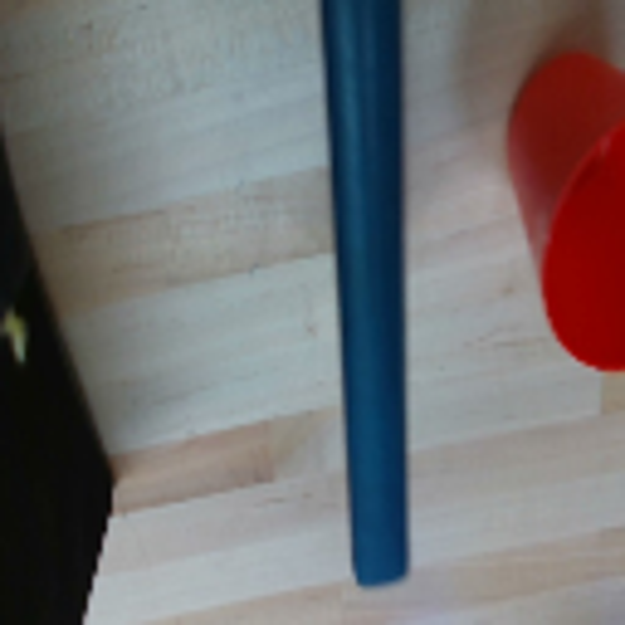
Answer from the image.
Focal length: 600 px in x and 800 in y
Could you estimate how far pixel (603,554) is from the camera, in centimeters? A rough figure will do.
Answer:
It's about 41 cm away.
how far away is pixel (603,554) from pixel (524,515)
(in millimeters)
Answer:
That's roughly 64 mm.
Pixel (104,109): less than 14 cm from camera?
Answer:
no
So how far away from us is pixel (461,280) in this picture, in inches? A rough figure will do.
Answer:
Approximately 13 in.
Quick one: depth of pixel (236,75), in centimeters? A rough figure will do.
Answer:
Around 29 cm.
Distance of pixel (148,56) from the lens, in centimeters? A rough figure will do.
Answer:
About 28 cm.
